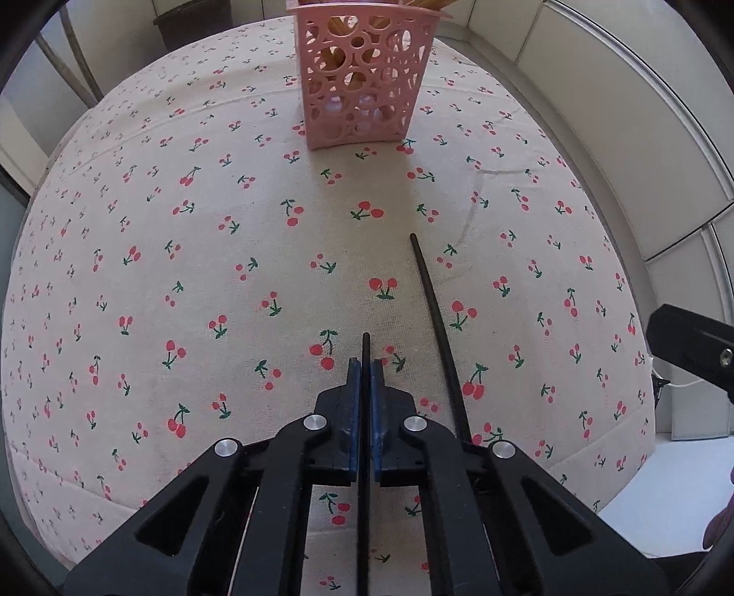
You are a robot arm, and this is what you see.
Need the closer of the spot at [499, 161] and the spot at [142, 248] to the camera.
the spot at [142, 248]
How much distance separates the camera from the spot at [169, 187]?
15.0 cm
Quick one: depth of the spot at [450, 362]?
12.7 cm
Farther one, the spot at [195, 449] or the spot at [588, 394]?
the spot at [588, 394]
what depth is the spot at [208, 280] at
13.3 cm
